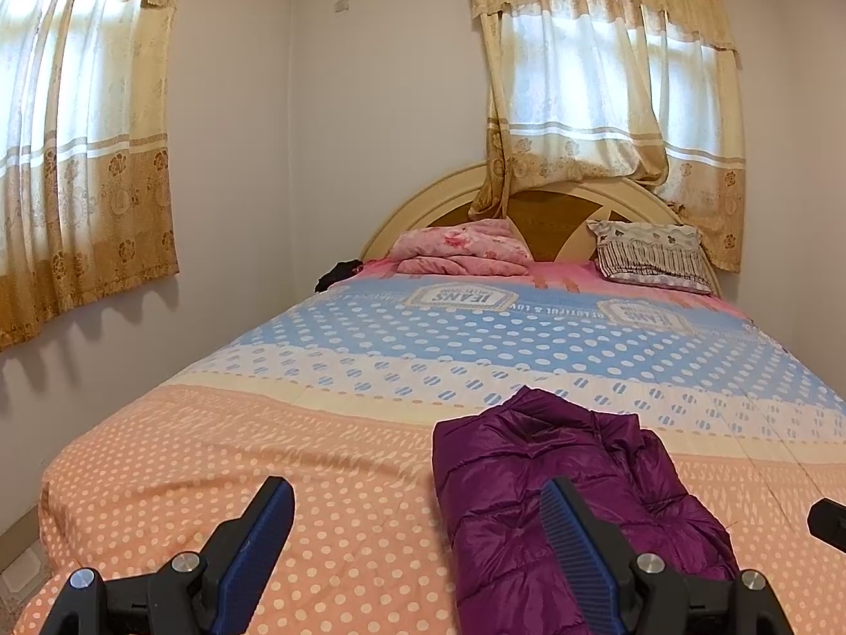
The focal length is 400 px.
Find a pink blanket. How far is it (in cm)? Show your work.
Pixel: (484, 247)
Endpoints: (392, 247), (527, 247)
Size in pixels = 527 - 392 = 135 px
Actual size ≈ 56.2 cm
Depth = focal length × actual size / size in pixels = 400 × 56.2 / 135 = 166.5 cm
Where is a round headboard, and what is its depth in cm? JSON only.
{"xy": [552, 215], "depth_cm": 175.8}
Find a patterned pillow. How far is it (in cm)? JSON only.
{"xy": [634, 253], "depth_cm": 151.1}
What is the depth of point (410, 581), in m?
0.320
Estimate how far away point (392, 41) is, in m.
1.618
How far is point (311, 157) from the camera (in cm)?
205.0
